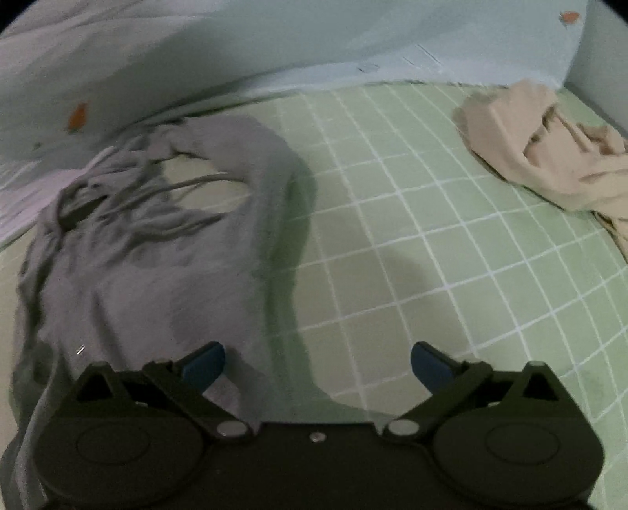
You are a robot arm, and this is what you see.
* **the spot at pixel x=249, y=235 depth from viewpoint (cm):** 21.7
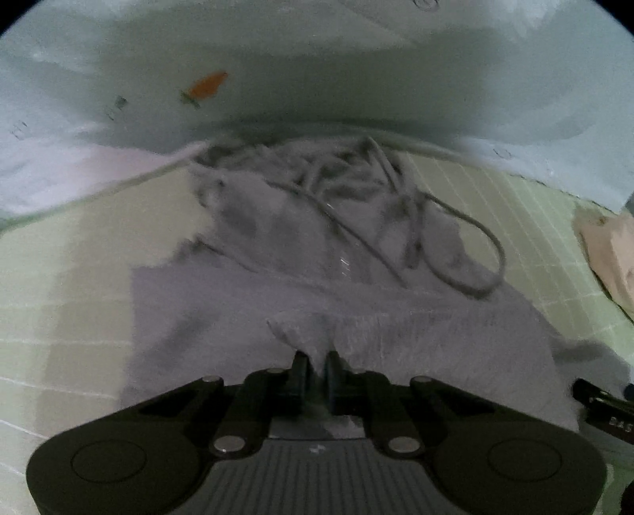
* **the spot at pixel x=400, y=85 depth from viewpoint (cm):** 28.3
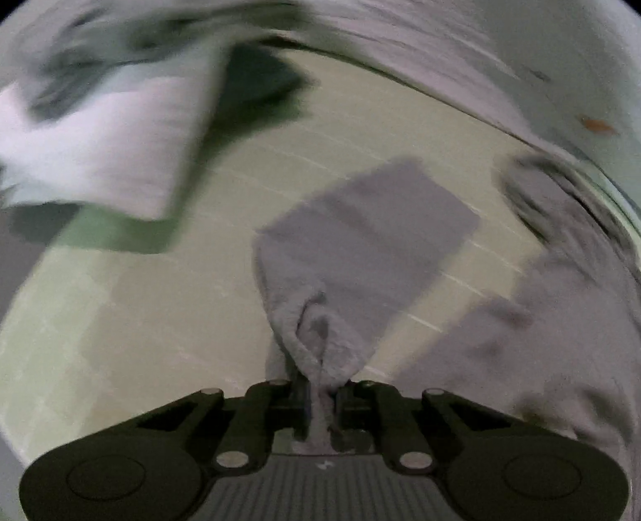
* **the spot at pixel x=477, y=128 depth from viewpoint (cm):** 34.2
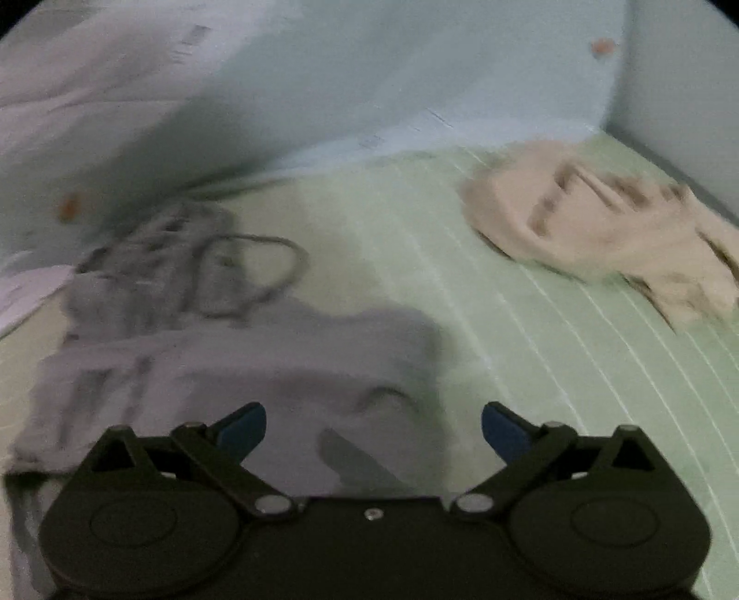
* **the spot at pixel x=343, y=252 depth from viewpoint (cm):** 31.7
